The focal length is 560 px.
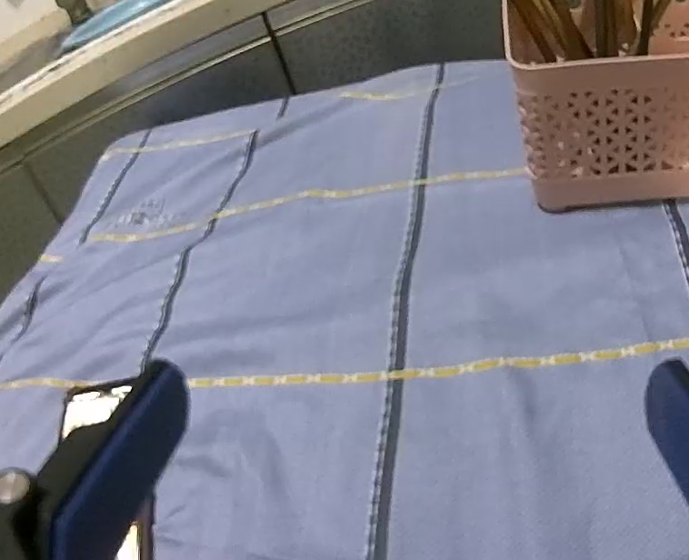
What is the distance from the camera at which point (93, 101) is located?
0.624m

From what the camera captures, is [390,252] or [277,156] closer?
[390,252]

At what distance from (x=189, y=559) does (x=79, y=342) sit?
0.192 metres

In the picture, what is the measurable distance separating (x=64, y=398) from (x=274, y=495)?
0.566ft

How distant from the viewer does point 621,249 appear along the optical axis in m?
0.289

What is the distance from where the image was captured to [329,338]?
0.311 meters

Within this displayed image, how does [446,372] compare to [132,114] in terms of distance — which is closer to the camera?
[446,372]

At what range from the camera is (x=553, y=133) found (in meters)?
0.283

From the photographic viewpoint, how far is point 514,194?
0.346m

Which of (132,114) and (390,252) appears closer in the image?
(390,252)

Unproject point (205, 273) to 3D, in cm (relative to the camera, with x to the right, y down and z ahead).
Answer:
(-9.6, -0.4, 38.1)

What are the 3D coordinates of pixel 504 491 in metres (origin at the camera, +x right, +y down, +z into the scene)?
(0.066, 0.093, 0.224)

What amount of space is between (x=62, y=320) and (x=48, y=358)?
1.40 inches

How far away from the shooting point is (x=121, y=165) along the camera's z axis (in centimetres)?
54.6

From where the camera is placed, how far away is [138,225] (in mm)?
451

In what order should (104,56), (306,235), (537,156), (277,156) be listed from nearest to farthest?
(537,156) → (306,235) → (277,156) → (104,56)

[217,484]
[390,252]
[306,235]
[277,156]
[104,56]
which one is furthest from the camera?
[104,56]

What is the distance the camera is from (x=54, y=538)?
0.068 m

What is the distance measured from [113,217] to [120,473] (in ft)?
1.417

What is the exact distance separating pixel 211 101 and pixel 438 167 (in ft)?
1.291

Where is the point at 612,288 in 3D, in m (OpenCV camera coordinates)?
(0.141, 0.007, 0.274)

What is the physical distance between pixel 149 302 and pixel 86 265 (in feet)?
0.342

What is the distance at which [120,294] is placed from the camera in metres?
0.395
